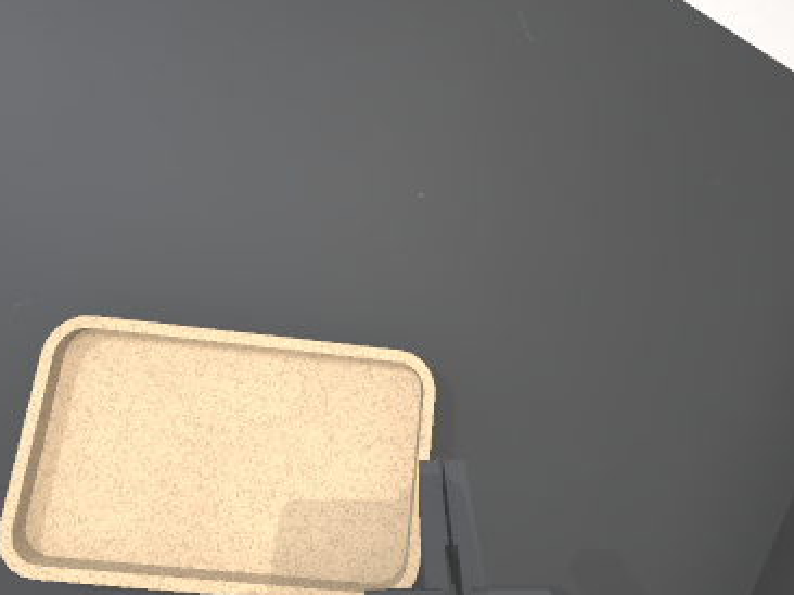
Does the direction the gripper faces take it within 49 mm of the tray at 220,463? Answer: nope
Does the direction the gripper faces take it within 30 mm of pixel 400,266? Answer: yep
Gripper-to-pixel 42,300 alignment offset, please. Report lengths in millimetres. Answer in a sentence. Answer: Translate 137 mm left and 6 mm up.
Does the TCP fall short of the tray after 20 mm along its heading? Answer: yep
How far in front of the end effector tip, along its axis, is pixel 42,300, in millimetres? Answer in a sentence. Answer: Pixel 42,300 is 71 mm ahead.
